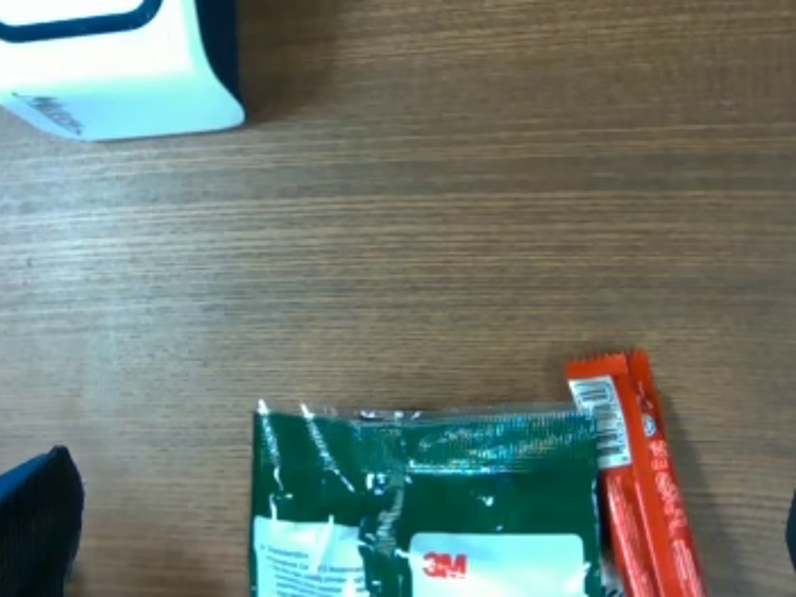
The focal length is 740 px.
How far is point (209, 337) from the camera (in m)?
0.305
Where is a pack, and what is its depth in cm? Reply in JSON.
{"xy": [425, 511], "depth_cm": 26.0}
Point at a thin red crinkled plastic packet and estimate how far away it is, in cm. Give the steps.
Position in the image: (611, 380)
Opposite edges: (606, 506), (678, 487)
Size in the image = √((678 - 606)² + (506 - 487)²) = 74 px
True size ≈ 2.7 cm
Depth = focal length · true size / size in the image = 740 · 2.7 / 74 = 27.0 cm
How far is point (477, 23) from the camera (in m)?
0.300
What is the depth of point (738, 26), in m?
0.286
